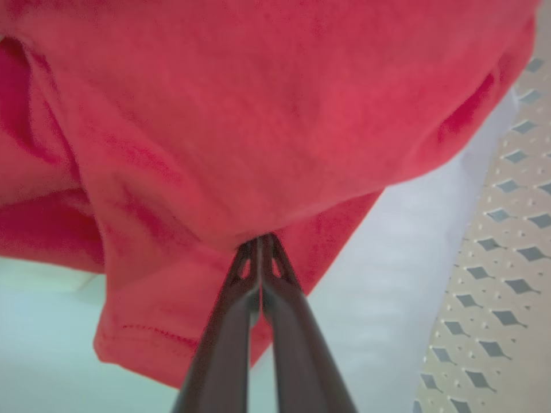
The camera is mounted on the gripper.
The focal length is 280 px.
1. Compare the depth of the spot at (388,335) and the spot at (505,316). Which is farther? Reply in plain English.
Seen from the camera, of the spot at (388,335) and the spot at (505,316) the further one is the spot at (388,335).
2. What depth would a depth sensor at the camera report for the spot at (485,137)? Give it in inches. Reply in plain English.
The spot at (485,137) sits 4.7 inches from the camera.
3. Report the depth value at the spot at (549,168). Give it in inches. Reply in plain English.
The distance between the lens and the spot at (549,168) is 4.0 inches.
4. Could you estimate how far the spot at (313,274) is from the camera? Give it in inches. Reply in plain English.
The distance from the camera to the spot at (313,274) comes out to 4.6 inches.
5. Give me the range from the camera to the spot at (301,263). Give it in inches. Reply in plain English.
The range from the camera to the spot at (301,263) is 4.6 inches.
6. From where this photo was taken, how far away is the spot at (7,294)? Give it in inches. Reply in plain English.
The spot at (7,294) lies at roughly 3.9 inches from the camera.
